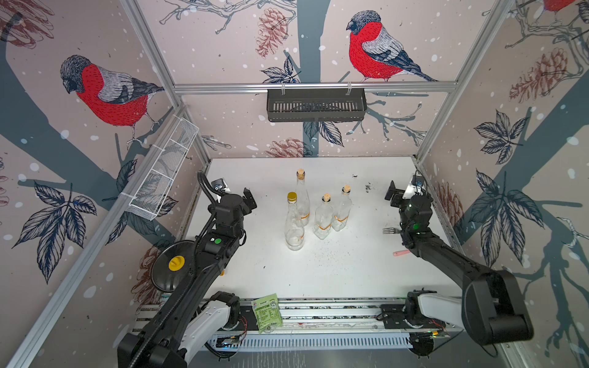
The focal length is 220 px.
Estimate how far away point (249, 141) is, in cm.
120.4
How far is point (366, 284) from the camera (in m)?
0.825
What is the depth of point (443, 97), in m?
0.996
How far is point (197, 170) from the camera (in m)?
1.205
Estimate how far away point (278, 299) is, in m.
0.797
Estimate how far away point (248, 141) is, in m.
1.204
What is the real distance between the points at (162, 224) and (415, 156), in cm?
129.5
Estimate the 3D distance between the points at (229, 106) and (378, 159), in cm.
82.3
